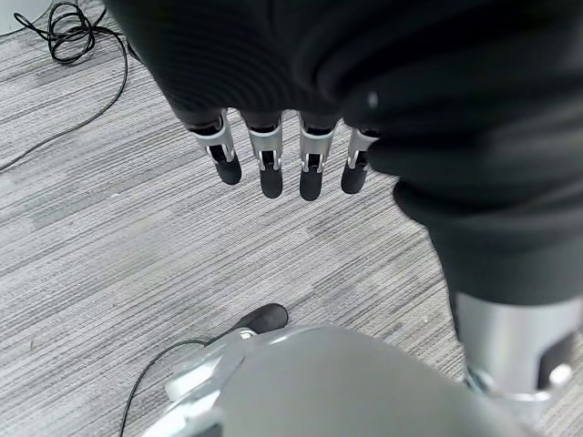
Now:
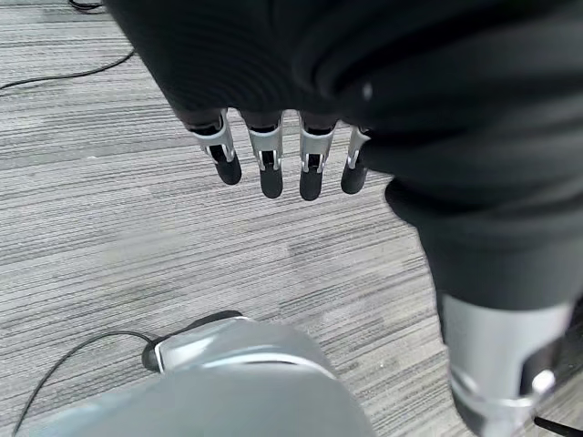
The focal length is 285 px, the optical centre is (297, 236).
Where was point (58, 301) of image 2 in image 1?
[123, 325]
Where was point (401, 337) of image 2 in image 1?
[439, 289]
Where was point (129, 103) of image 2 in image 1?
[132, 137]
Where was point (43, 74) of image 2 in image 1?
[53, 132]
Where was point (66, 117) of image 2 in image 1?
[84, 165]
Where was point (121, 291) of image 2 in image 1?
[171, 305]
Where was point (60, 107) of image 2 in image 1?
[76, 158]
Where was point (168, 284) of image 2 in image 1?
[208, 290]
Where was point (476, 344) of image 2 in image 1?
moved
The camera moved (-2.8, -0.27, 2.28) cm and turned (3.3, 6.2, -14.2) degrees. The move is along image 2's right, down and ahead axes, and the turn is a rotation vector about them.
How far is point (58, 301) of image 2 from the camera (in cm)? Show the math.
Same point in image 1: (123, 325)
Lens distortion: small
Without the rotation = (123, 325) rotated by (-3.3, -6.2, 14.2) degrees = (53, 297)
Shift in x = 53 - 58 = -5 px, too small to triangulate
Depth: about 49.5 cm
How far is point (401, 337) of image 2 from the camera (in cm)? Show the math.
Same point in image 1: (439, 289)
Lens distortion: small
Without the rotation = (439, 289) rotated by (-3.3, -6.2, 14.2) degrees = (386, 332)
Shift in x = 386 - 401 = -15 px
Pixels from centre = 386 - 297 = 89 px
Depth = (focal length * move right - pixels from centre * move ahead) / shift = (285 * (-2.8) - 89 * 2.28) / (-15) = (-798 - 202.92) / (-15) = -1000.92 / (-15) = 66.7 cm
